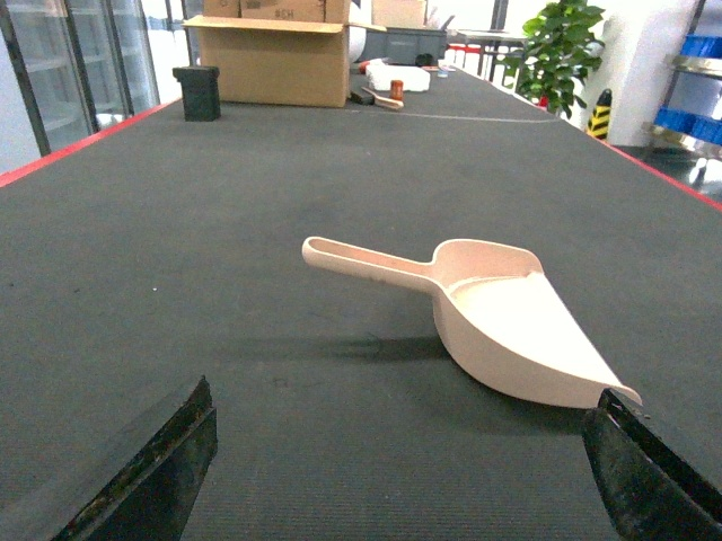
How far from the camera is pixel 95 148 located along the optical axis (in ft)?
3.147

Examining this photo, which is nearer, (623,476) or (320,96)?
(623,476)

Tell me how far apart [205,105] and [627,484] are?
4.313 feet

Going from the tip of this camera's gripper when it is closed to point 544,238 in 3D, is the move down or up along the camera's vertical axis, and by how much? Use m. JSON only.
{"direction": "up", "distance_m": 0.088}

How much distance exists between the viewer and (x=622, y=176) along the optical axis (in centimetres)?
98.3

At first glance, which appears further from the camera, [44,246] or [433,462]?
[44,246]

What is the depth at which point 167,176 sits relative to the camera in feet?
2.736

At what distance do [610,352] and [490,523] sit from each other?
0.781 ft

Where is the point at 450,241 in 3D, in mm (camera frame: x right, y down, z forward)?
(84, -43, 490)

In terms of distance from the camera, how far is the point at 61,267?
53.2 cm

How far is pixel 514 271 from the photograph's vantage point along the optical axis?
0.551 m

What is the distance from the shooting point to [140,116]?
4.024ft

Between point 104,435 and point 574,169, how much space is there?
1.008 meters

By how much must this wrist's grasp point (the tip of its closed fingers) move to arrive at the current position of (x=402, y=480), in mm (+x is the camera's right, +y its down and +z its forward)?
(12, 117, 214)

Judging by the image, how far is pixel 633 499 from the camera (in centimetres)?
8.5

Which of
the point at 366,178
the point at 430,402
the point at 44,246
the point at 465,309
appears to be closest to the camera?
the point at 430,402

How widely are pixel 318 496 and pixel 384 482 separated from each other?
46mm

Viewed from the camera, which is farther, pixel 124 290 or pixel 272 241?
pixel 272 241

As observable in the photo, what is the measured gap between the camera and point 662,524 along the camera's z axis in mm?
77

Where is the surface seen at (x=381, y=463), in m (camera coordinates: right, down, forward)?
(0.006, 0.132, 0.324)

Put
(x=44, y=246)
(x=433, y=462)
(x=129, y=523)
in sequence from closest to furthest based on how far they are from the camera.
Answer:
(x=129, y=523)
(x=433, y=462)
(x=44, y=246)

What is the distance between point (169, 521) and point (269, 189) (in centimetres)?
76.8

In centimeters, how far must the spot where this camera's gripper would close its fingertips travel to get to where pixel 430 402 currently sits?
28.9

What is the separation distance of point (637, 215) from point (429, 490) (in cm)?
69.3

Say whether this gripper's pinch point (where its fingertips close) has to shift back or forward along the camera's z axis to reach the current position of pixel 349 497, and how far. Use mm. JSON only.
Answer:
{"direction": "forward", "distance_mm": 201}

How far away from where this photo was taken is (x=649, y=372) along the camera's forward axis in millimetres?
424

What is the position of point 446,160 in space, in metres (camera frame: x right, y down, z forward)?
(0.163, -0.270, 1.008)
